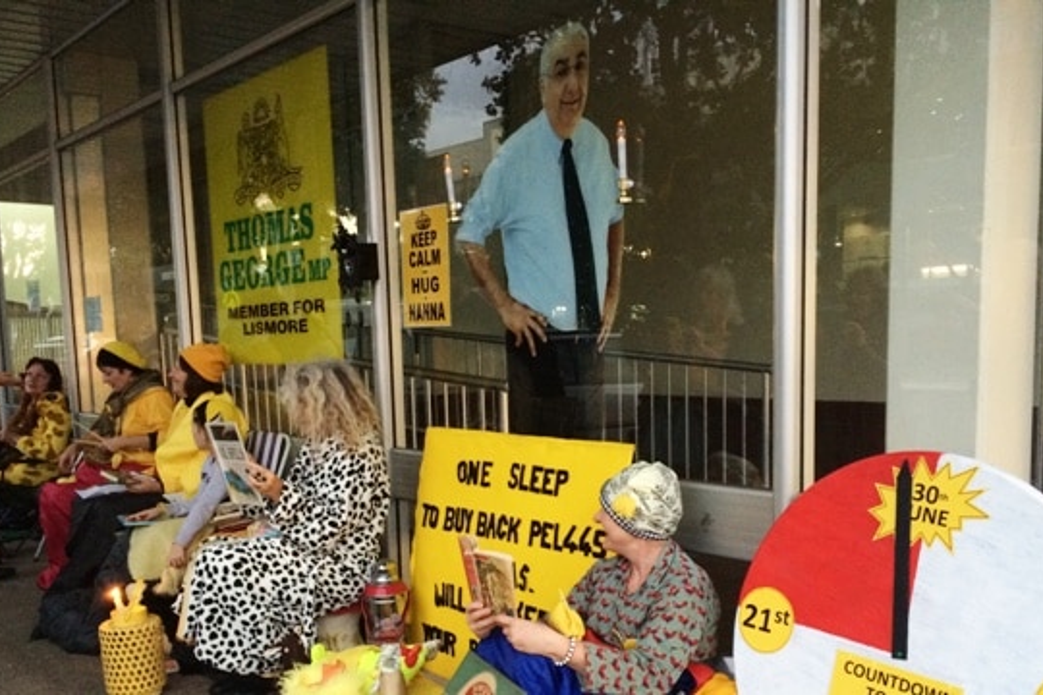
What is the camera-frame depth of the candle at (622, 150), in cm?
383.0
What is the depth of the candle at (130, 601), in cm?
315.4
